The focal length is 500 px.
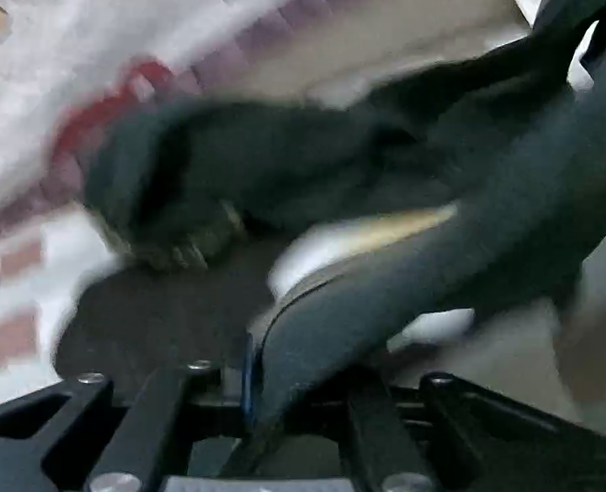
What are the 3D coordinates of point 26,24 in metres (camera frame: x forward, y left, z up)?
(0.442, 0.299, 0.243)

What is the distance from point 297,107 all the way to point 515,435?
372mm

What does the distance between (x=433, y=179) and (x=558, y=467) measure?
34.8 cm

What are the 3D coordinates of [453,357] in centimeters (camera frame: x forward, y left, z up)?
(30.2, -9.7, -7.1)

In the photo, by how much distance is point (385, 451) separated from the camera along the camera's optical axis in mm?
70

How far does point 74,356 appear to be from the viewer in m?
0.374

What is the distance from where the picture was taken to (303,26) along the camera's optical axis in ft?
1.801

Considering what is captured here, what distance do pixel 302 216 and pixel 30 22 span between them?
0.368 meters

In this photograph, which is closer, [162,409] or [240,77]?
[162,409]

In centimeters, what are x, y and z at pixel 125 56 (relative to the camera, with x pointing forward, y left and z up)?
(50.5, 19.8, 21.4)

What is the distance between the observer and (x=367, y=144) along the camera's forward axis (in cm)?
40.1

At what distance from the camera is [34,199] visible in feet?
1.833

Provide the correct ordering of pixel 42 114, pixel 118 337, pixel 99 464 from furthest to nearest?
1. pixel 42 114
2. pixel 118 337
3. pixel 99 464

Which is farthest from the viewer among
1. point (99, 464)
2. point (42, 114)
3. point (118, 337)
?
point (42, 114)

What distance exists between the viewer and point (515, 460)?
2.59 inches

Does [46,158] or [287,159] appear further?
[46,158]

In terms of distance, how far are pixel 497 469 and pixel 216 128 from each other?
14.65 inches

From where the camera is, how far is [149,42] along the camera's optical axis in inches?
19.94

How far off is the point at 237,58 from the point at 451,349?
413 millimetres

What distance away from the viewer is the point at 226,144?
0.400 m

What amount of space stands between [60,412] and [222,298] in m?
0.315

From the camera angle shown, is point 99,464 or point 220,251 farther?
point 220,251

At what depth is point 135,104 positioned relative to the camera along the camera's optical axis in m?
0.541
